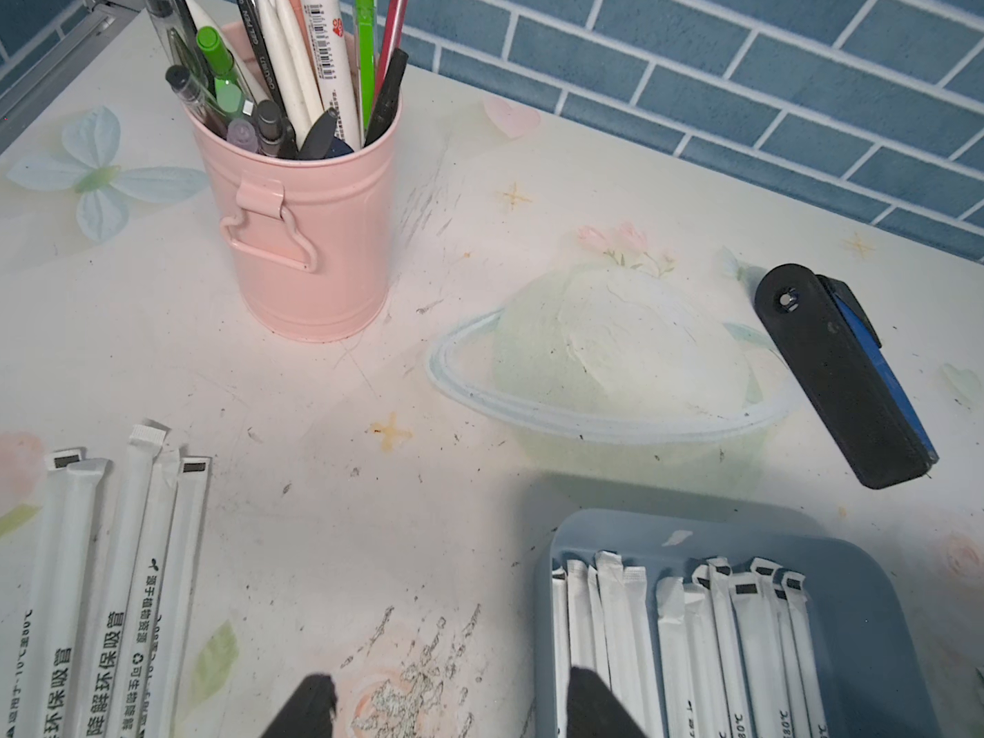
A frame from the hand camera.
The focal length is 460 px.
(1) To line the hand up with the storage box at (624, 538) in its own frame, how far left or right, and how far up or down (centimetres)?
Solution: right 9.4, down 7.9
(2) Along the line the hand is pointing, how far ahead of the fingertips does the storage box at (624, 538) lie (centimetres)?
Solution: 13.0
